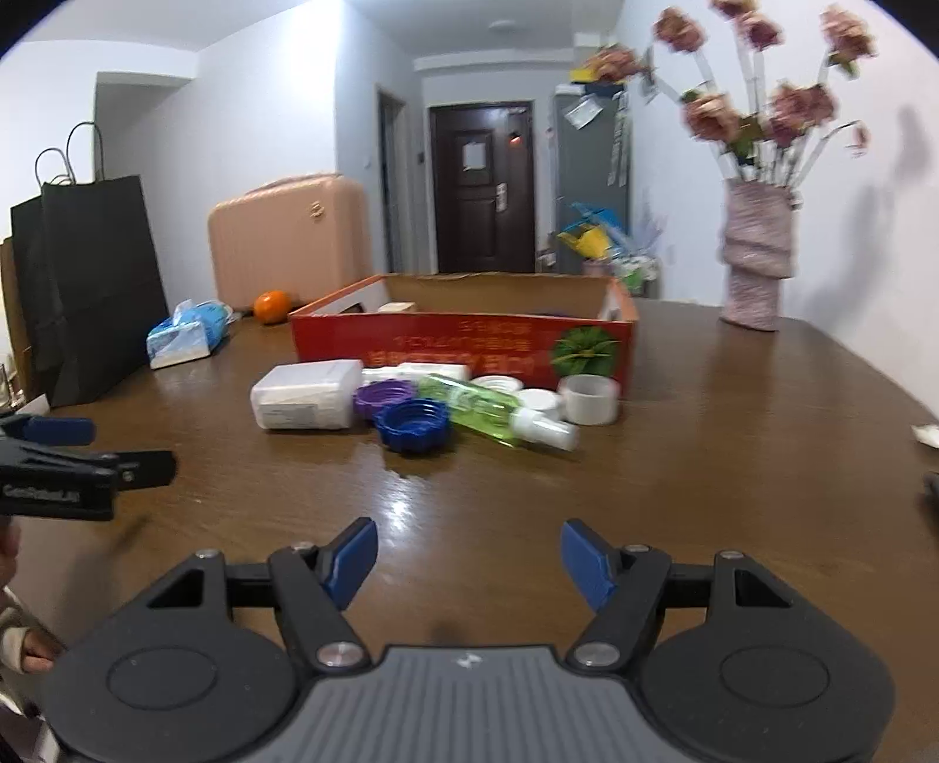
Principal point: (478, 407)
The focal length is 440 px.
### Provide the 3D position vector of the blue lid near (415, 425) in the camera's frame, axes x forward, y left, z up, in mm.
(311, 40, -1)

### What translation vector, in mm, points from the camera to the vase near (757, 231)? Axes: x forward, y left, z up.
(501, -426, 287)

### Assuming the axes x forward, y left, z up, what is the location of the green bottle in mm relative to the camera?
(307, -6, 10)

